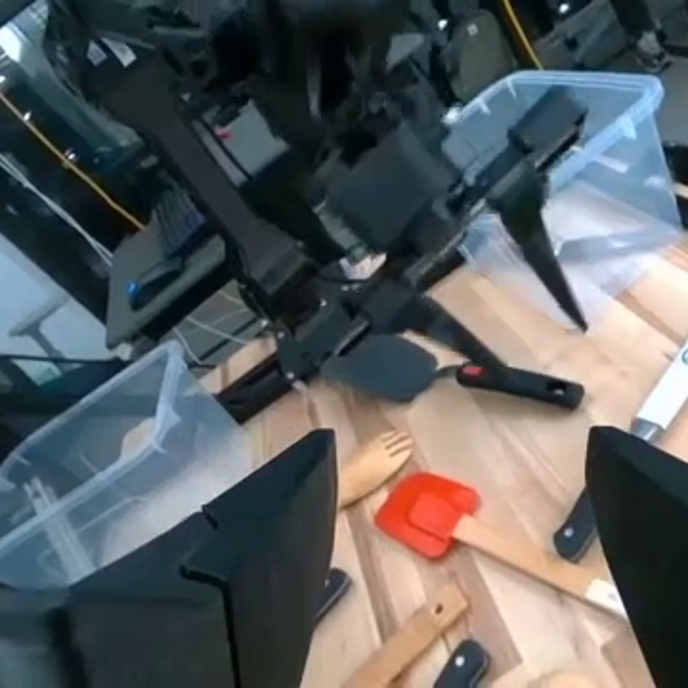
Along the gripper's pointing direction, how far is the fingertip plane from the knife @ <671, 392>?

32.1 centimeters.

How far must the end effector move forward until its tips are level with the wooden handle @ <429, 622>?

24.0 centimeters.

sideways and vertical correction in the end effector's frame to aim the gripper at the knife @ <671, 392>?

18.1 centimeters to the right, then 13.9 centimeters down.

